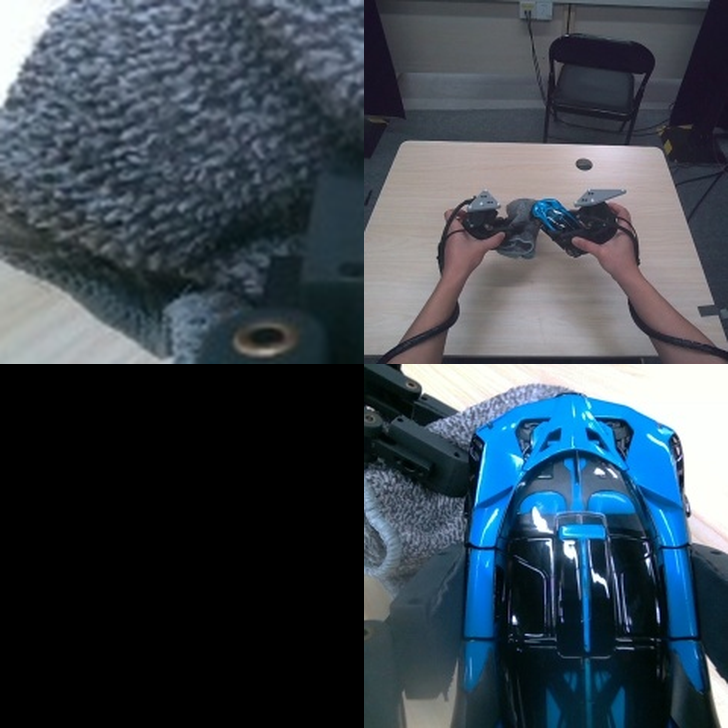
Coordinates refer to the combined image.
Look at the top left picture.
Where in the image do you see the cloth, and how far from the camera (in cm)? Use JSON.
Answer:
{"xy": [329, 95], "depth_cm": 9.0}

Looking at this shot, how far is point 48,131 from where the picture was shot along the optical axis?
103mm

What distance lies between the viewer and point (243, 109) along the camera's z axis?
9.5cm

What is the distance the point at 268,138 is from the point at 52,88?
0.094 feet

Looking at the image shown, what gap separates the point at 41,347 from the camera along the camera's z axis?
20.2 centimetres

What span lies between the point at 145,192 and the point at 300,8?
29 mm

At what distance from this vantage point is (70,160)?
0.102 m

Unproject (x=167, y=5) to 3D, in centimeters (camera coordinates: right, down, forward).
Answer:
(-0.1, -2.2, 10.1)

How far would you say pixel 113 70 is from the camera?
0.329ft

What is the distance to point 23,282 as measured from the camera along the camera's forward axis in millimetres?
214

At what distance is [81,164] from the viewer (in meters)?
0.101

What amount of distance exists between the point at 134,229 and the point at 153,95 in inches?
0.66

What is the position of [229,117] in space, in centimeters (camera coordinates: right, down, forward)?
(0.6, -0.8, 9.5)

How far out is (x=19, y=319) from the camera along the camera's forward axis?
0.682ft
